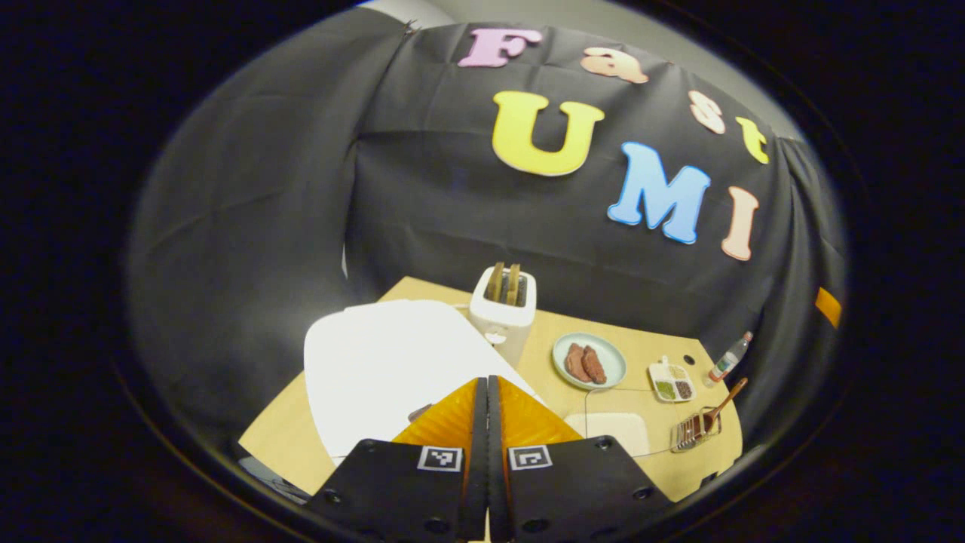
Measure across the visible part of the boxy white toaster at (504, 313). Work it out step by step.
Actual span ≈ 13.4 cm
Opposite edges: (470, 301), (531, 324)
Apparent span = sqrt((531 - 470)^2 + (324 - 301)^2) = 65 px
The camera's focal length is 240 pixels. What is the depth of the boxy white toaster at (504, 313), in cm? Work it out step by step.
Distance = focal length * actual span / apparent span = 240 * 13.4 / 65 = 49.5 cm
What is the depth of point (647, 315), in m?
0.749
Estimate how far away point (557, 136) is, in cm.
61.8
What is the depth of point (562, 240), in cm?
74.1
